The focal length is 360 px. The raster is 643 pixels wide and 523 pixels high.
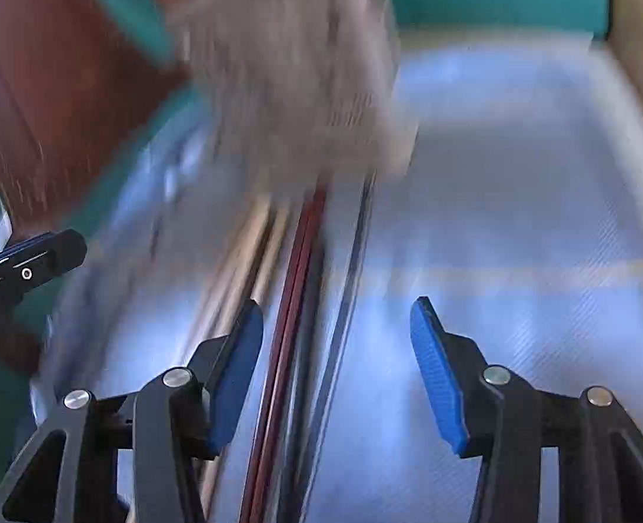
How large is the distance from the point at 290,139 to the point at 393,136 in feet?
0.242

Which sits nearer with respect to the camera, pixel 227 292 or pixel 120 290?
pixel 227 292

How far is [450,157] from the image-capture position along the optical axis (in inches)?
8.77

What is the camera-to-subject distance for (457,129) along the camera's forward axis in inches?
9.32

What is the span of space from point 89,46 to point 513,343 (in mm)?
382

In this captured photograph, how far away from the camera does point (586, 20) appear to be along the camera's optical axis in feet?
3.018

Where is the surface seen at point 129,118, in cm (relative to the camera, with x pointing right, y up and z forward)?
(-17.7, 12.4, 27.7)

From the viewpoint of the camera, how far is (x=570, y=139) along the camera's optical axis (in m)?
0.191

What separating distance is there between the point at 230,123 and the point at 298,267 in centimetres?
12.6

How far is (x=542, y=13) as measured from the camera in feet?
3.271

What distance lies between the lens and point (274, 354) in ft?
0.599

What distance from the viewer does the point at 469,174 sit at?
0.209 m

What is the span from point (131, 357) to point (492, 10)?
5.282ft

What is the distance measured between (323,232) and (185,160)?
18.6 centimetres

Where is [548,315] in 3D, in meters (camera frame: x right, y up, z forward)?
(0.103, -0.028, 0.142)

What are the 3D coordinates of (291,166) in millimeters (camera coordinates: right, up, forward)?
(-23, 72, 270)

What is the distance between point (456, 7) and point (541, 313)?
60.03 inches

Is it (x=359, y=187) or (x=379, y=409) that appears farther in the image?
(x=359, y=187)

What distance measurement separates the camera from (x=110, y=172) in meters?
0.297

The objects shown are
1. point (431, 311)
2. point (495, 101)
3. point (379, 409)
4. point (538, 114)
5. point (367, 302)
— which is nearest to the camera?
point (431, 311)

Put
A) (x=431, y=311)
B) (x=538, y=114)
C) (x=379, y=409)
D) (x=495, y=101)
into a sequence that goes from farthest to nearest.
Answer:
1. (x=495, y=101)
2. (x=538, y=114)
3. (x=379, y=409)
4. (x=431, y=311)

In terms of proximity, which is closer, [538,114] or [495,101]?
[538,114]

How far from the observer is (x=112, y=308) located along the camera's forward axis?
0.236 metres
